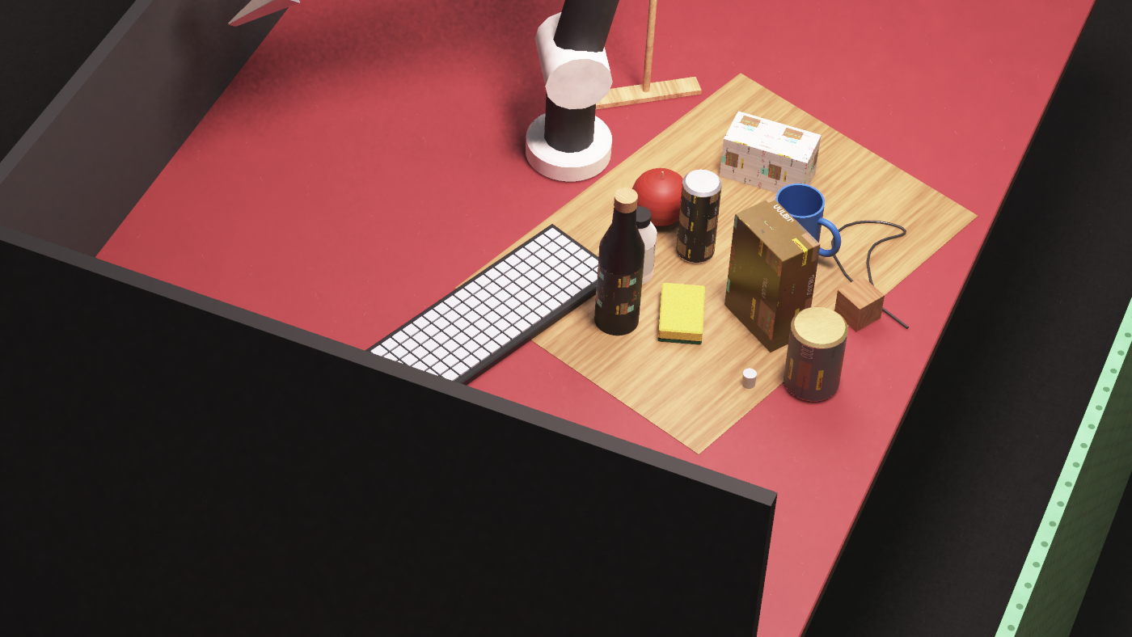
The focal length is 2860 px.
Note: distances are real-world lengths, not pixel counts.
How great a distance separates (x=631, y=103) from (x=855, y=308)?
0.526 m

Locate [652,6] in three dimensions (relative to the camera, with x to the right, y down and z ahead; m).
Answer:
(0.122, -0.439, 4.030)

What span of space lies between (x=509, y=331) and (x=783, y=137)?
19.93 inches

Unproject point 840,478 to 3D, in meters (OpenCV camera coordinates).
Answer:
(0.352, 0.206, 3.667)

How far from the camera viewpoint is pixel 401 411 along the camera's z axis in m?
3.042

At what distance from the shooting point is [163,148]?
3990mm

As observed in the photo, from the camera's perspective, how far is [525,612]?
319.5 cm

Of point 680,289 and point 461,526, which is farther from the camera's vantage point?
point 680,289

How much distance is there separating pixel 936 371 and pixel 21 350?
207.1 cm

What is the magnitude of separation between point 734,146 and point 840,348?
0.428 m

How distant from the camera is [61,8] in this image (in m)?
5.455

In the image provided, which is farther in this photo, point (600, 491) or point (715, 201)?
point (715, 201)

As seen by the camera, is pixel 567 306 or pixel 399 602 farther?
pixel 567 306

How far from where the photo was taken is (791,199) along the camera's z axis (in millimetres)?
3921

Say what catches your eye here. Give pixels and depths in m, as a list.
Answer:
- can [699, 216]: 3.854 m

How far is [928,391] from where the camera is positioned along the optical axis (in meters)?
4.861

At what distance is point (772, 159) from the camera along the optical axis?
3986mm

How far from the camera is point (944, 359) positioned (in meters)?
4.914
